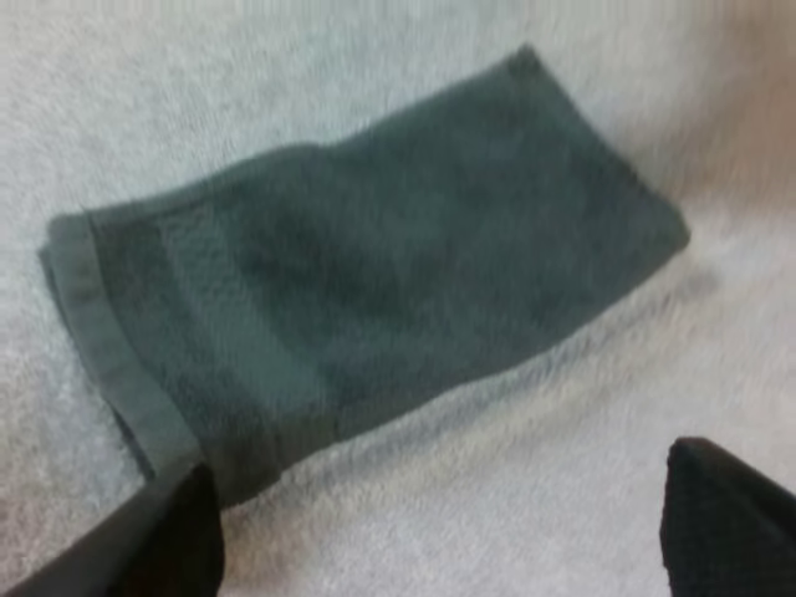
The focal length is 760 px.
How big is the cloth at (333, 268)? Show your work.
Physical size ≈ 27.8 cm
Edge pixels: (101, 384), (596, 138)
Apparent size = √((596 − 101)² + (384 − 138)²) = 553 px
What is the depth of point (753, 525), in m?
0.076
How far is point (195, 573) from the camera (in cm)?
9.2
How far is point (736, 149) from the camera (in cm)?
44.8
